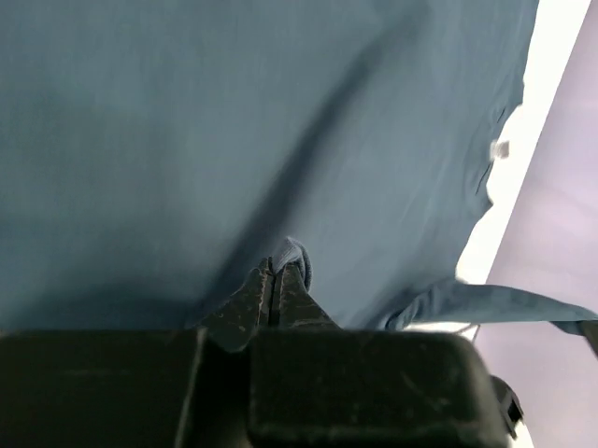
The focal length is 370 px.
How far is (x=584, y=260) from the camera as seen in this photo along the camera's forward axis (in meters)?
0.707

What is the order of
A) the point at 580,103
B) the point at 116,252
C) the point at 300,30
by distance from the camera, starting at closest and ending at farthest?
the point at 116,252
the point at 300,30
the point at 580,103

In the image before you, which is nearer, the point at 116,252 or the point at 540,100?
the point at 116,252

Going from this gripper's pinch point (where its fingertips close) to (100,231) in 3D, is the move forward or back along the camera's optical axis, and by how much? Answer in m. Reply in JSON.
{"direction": "forward", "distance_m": 0.033}

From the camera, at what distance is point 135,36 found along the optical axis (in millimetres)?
164

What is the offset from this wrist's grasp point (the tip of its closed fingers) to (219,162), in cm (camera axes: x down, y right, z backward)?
(-5.5, -3.8, -6.7)

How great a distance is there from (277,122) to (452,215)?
37.4cm

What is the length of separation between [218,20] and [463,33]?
0.295 meters

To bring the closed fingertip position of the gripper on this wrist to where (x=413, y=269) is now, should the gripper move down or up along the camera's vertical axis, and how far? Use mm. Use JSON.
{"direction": "down", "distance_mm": 38}

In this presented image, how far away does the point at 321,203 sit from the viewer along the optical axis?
287 mm

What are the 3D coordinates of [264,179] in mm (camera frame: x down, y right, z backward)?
(-32, -18, -245)

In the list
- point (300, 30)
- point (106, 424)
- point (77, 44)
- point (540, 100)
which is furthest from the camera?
point (540, 100)

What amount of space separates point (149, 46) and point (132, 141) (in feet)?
0.147

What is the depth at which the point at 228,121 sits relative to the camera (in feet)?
0.695

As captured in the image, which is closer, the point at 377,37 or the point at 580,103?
the point at 377,37

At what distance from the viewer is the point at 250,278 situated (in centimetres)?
12.0

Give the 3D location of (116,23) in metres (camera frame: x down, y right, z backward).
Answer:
(-0.088, -0.076, -0.157)

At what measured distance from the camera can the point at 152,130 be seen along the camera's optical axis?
183 millimetres

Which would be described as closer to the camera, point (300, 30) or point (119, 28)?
point (119, 28)

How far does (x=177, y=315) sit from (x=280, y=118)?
0.143 metres

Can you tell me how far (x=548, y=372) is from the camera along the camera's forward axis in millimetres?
745

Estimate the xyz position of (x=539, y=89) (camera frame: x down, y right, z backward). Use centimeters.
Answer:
(-23.6, 42.2, -61.8)

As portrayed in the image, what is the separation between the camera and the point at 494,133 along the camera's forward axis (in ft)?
1.767

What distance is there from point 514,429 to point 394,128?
19.35 inches

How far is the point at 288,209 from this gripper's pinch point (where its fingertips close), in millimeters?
120

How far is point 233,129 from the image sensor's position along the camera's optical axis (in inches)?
8.49

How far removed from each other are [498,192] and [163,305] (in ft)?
2.050
